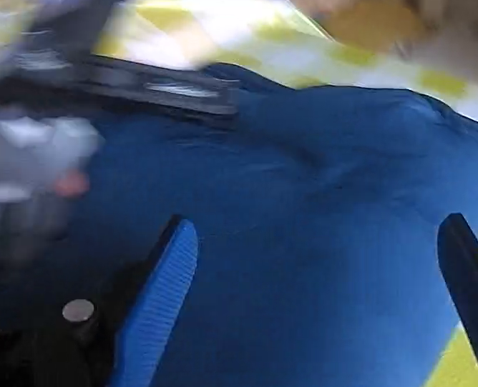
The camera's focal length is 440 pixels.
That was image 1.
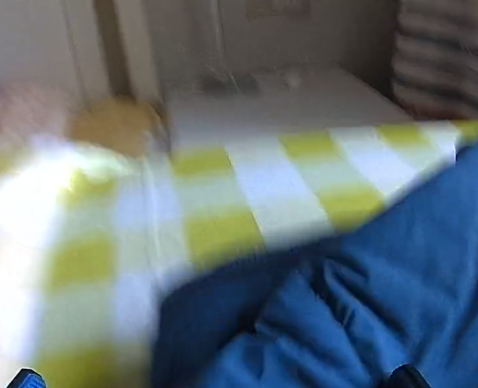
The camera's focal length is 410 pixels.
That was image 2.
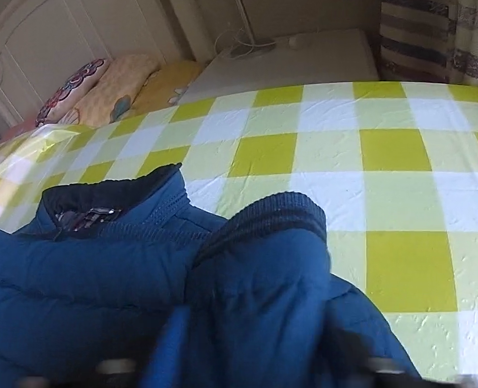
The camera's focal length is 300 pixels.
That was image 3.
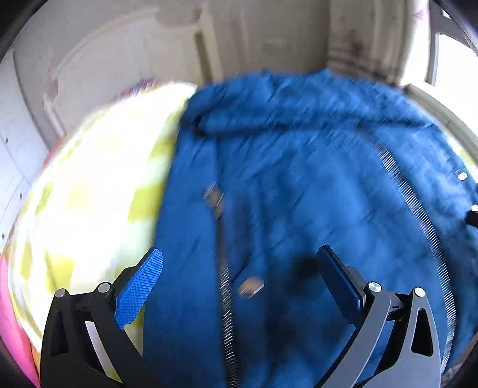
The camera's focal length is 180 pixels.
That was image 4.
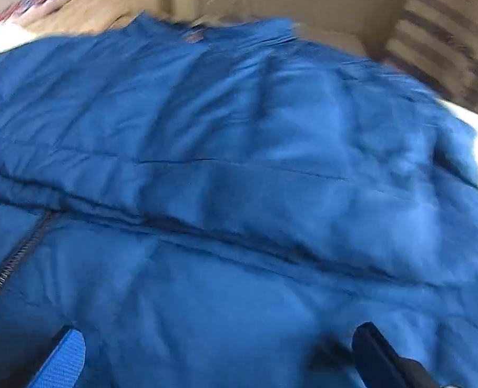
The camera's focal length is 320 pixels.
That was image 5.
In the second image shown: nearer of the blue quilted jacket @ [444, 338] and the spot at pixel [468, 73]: blue quilted jacket @ [444, 338]
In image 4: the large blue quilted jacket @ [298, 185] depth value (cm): 16
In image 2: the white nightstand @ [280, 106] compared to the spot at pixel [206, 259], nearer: spot at pixel [206, 259]
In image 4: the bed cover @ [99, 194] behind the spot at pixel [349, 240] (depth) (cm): 7
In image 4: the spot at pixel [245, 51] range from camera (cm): 85
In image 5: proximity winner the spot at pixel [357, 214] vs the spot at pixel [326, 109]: spot at pixel [357, 214]
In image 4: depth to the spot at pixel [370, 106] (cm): 21
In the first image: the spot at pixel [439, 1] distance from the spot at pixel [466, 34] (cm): 14
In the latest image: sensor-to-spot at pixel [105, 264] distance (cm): 13
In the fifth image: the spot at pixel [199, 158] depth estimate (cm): 14
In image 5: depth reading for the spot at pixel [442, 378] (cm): 10
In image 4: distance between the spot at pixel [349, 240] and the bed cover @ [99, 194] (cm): 27
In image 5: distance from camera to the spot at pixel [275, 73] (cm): 18
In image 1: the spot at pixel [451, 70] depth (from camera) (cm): 79
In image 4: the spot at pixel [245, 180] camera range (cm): 18
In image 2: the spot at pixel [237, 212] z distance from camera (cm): 34
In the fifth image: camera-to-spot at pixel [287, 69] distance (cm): 19
